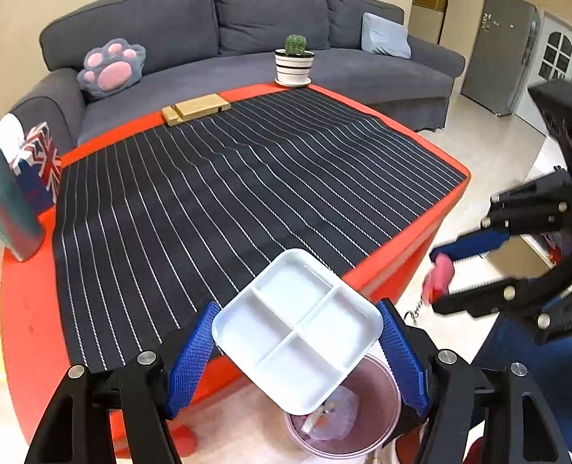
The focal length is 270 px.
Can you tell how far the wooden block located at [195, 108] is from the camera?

0.45 m

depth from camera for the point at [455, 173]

0.37 m

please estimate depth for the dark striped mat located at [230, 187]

0.31 m

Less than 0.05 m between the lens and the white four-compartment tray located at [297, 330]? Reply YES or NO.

NO

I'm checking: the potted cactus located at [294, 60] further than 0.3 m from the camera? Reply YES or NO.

YES

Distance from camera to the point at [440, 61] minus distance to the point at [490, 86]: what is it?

-0.89 m

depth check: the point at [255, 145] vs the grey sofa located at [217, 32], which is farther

the grey sofa located at [217, 32]

